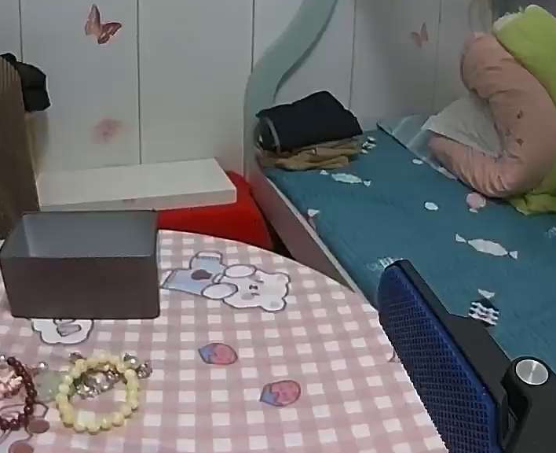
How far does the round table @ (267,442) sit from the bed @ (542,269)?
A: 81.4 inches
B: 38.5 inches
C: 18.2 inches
B
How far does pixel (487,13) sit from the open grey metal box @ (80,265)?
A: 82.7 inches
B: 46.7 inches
A
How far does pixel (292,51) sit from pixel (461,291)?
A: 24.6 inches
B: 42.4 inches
B
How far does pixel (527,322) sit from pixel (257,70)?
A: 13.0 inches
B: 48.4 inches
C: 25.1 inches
B
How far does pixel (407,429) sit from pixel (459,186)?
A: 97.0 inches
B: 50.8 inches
B
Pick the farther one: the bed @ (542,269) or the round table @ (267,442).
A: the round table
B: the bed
B
